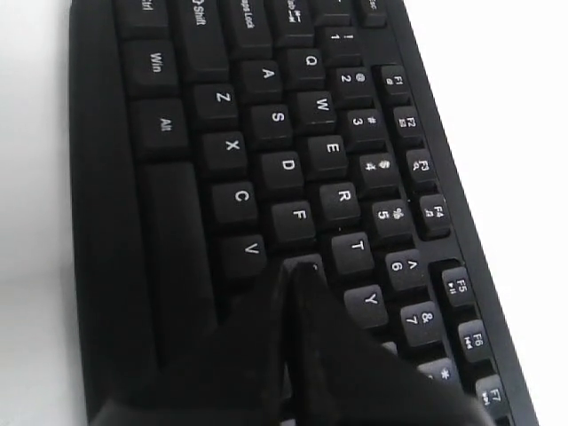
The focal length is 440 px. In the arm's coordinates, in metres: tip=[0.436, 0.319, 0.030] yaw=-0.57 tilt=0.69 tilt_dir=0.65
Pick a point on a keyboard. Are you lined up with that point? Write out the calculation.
Keyboard: at (249, 133)
Going straight down, the gripper lands at: (266, 317)
Offset right in the image ≈ -0.008 m
Offset up in the image ≈ 0.064 m
Image right, in the arm's axes = (cos(yaw), sin(yaw)) = (cos(-0.57), sin(-0.57)) = (0.842, -0.540)
Image up, in the arm's axes = (-sin(yaw), cos(yaw)) = (0.540, 0.842)
Move = offset right * image right + offset up * image up = -0.008 * (0.842, -0.540) + 0.064 * (0.540, 0.842) = (0.028, 0.058) m
New position = tip + move = (0.436, 0.319) + (0.028, 0.058) = (0.464, 0.377) m
Length of the move = sqrt(0.028^2 + 0.058^2) = 0.064 m
Lined up (within 0.02 m)? 0.064 >= 0.02, so no
